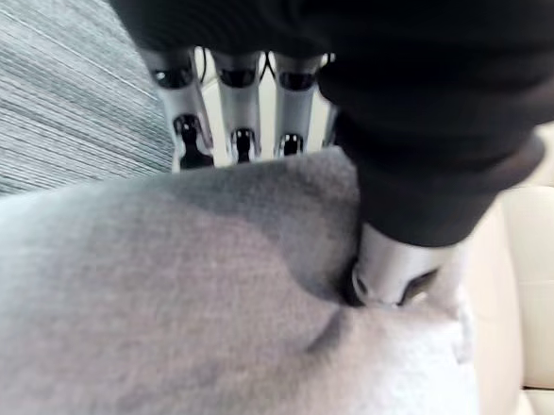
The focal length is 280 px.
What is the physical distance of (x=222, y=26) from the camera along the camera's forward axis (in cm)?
6.4

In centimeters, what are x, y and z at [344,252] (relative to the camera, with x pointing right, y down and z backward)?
(2.2, 1.4, -9.1)

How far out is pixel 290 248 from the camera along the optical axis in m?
0.09

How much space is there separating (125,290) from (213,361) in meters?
0.03

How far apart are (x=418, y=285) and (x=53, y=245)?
104 mm

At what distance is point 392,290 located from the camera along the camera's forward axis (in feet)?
0.28

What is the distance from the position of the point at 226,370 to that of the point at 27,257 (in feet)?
0.20

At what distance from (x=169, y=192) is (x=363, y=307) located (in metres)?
0.07

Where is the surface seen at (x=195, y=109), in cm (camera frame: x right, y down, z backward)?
(-3.2, -3.9, -11.6)

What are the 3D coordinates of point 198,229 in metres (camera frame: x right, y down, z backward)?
(-0.023, 0.007, -0.086)

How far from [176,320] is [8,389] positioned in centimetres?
3.8

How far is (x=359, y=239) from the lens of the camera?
89 millimetres

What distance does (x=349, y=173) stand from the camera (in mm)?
90

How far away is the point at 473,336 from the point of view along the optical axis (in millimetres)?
97

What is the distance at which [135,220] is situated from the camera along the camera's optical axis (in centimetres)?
8.4

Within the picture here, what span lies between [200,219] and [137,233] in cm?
1.8

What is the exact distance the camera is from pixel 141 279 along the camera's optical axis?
0.260 ft

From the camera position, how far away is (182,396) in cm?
7.2
